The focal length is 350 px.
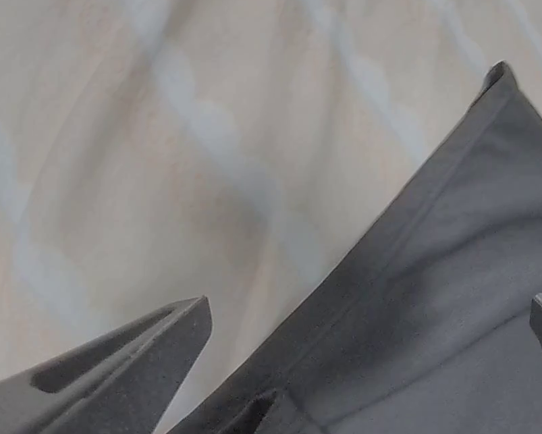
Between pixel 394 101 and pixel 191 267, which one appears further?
pixel 394 101

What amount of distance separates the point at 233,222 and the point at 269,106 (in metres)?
0.048

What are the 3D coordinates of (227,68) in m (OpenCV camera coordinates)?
(-0.020, -0.058, 0.135)

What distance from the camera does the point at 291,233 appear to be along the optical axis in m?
0.141

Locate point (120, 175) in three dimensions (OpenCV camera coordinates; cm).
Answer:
(-5.4, -1.3, 12.6)

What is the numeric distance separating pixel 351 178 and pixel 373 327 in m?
0.064

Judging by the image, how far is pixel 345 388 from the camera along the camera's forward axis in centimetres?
13.9

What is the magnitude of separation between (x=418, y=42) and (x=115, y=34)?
0.146 metres

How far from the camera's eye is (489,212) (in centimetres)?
15.9

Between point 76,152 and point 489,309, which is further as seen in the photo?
point 489,309

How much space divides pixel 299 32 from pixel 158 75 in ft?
0.208

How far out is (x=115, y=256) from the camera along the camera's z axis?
12.6 cm

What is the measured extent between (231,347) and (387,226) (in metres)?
0.080

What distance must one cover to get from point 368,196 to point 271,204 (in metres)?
0.043

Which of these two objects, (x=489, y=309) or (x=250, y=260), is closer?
(x=250, y=260)

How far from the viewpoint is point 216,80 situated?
0.134m

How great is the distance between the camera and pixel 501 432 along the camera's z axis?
6.30 inches

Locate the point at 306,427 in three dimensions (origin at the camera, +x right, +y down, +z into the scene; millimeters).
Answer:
(10, 85, 136)

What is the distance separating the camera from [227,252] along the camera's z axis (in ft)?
0.444

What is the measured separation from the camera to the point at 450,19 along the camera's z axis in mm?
165

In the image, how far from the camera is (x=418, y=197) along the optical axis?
0.501ft
